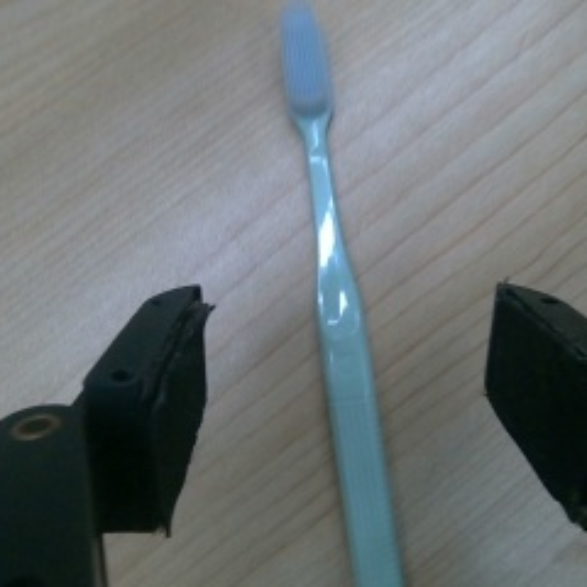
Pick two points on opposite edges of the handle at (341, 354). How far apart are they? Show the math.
Real size ≈ 1.3 cm
Edges: (323, 357), (369, 350)
Size in pixels = √((369 − 323)² + (357 − 350)²) = 47 px
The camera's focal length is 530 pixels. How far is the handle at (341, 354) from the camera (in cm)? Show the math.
Depth = focal length × real size / size in pixels = 530 × 1.3 / 47 = 14.7 cm
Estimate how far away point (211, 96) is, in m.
0.148
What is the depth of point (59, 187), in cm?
15.1
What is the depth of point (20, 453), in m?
0.062
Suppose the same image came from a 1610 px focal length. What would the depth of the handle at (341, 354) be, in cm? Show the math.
Depth = focal length × real size / size in pixels = 1610 × 1.3 / 47 = 44.5 cm
